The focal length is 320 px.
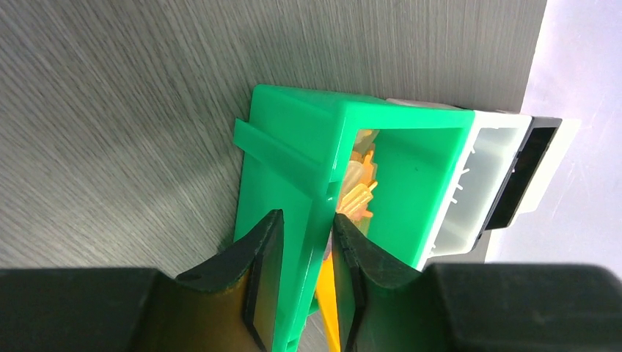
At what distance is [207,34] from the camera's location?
0.483 ft

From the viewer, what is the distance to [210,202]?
0.187 meters

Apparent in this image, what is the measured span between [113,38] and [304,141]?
0.087 meters

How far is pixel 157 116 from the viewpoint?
148 millimetres

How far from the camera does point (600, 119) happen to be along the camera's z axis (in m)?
0.441

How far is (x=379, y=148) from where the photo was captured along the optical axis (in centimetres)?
23.4

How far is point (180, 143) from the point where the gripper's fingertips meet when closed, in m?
0.074

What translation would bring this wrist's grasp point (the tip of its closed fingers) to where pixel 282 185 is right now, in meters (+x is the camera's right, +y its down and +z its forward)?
(-0.011, -0.014, 0.003)

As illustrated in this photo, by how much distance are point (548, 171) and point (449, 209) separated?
23.2 cm

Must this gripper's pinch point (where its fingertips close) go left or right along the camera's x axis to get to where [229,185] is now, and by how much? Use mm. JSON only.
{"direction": "left", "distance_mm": 46}

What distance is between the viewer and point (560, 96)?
18.09 inches

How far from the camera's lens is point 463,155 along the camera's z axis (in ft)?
0.670

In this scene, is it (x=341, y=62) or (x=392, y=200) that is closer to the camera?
(x=341, y=62)

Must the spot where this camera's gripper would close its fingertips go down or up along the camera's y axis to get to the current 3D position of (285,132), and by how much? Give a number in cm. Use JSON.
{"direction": "up", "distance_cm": 3.9}

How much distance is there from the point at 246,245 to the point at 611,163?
0.594 m

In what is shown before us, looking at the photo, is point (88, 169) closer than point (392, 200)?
Yes

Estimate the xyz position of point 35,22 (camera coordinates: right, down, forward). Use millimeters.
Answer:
(-96, -54, 110)

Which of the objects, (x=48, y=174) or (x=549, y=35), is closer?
(x=48, y=174)

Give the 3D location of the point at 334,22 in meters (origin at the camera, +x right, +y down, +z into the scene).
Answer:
(0.015, -0.095, 0.192)

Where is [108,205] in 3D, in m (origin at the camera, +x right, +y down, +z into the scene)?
(-0.097, 0.013, 0.150)

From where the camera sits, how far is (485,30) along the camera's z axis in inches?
12.41

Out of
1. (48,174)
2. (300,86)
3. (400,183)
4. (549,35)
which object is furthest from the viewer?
(549,35)

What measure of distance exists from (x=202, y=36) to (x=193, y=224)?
10.3 cm

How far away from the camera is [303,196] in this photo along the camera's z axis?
0.136m

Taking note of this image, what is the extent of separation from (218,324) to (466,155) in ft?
0.647

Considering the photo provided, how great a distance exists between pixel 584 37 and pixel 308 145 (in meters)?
0.473

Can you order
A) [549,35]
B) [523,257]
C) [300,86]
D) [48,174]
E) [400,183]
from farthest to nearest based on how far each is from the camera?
[523,257], [549,35], [400,183], [300,86], [48,174]
